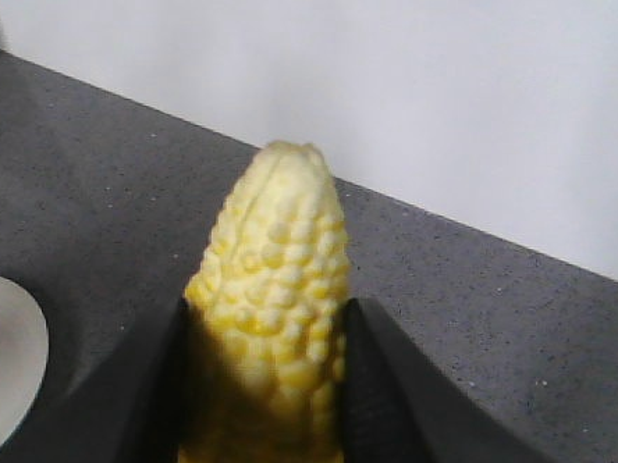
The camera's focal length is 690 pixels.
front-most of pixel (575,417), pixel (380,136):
Pixel (575,417)
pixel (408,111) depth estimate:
577mm
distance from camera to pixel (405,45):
533mm
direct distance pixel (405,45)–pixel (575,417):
300mm
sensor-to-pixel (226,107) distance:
695mm
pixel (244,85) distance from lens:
658mm
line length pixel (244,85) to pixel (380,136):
147mm
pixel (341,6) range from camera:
540mm
